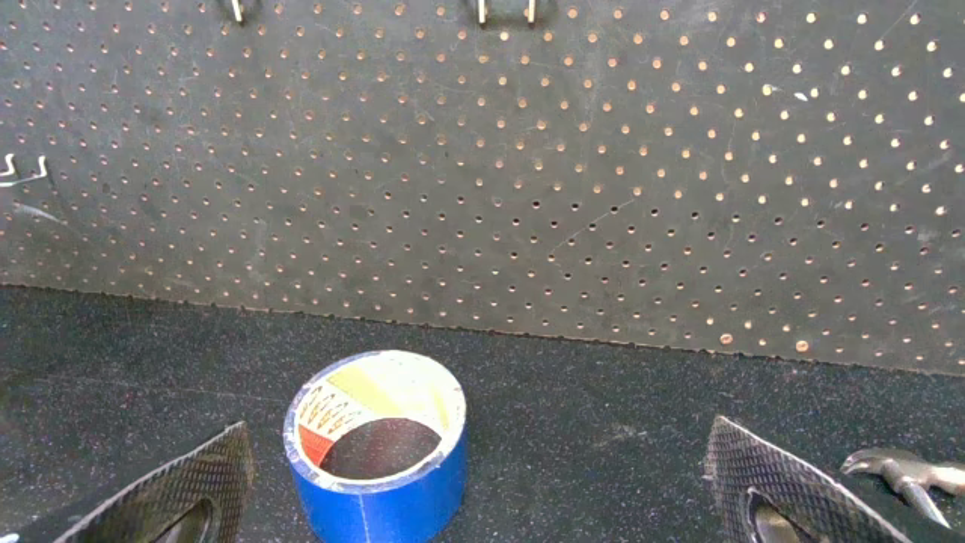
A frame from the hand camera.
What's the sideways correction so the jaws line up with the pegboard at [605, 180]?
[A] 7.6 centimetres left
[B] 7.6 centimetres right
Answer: [B]
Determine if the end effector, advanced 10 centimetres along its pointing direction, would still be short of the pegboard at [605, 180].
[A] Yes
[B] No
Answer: [A]
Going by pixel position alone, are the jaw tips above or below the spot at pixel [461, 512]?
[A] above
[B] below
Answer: [A]
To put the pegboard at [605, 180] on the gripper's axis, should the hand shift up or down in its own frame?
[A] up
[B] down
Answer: [B]
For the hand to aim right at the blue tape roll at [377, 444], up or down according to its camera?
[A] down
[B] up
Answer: [A]
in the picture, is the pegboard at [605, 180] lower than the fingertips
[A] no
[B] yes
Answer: [A]
